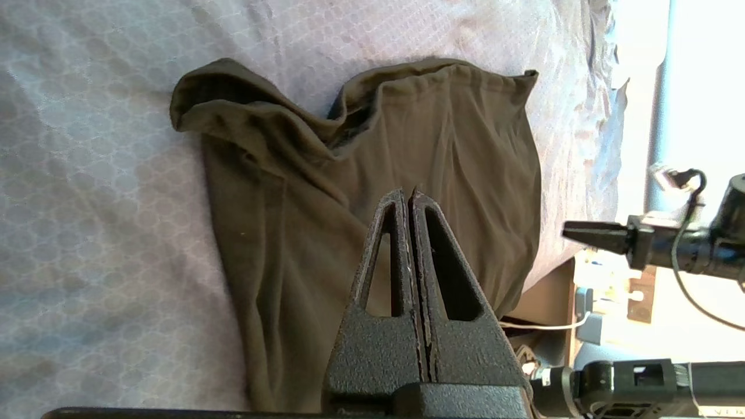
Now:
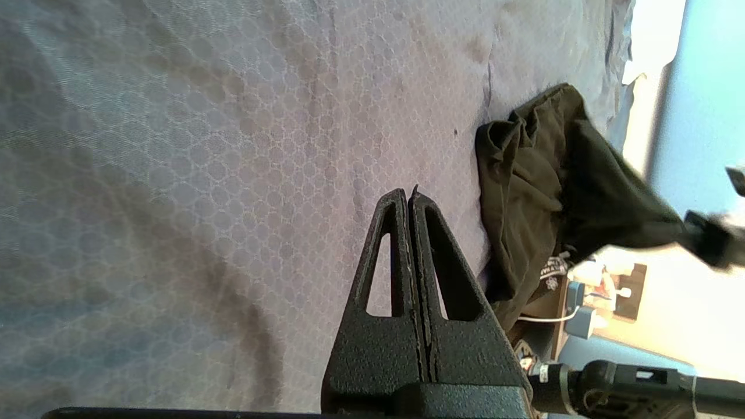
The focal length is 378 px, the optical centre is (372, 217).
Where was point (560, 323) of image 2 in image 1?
[571, 330]
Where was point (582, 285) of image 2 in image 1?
[590, 290]
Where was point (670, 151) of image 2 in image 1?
[668, 150]
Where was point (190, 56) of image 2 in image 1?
[148, 83]
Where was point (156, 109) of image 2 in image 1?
[119, 127]
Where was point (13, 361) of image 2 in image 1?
[3, 337]
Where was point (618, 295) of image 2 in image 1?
[630, 299]
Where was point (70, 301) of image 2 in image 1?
[50, 288]
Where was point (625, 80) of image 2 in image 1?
[614, 84]
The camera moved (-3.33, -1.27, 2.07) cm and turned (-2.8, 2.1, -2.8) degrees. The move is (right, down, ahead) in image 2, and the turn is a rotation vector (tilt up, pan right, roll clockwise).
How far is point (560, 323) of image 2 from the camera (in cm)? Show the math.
In image 1: (571, 330)
Lens distortion: small
Without the rotation = (571, 330) rotated by (2.8, -2.1, 2.8) degrees = (546, 317)
Disparity in x = 546 - 560 = -14 px
Pixels from centre = 546 - 372 = 174 px
Depth = (focal length * move right - pixels from centre * move ahead) / disparity = (378 * (-3.33) - 174 * 2.07) / (-14) = (-1258.74 - 360.18) / (-14) = -1618.92 / (-14) = 115.6 cm
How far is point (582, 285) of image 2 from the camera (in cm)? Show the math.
In image 1: (590, 290)
Lens distortion: small
Without the rotation = (590, 290) rotated by (2.8, -2.1, 2.8) degrees = (567, 280)
Disparity in x = 567 - 582 = -15 px
Pixels from centre = 567 - 372 = 195 px
Depth = (focal length * move right - pixels from centre * move ahead) / disparity = (378 * (-3.33) - 195 * 2.07) / (-15) = (-1258.74 - 403.65) / (-15) = -1662.39 / (-15) = 110.8 cm
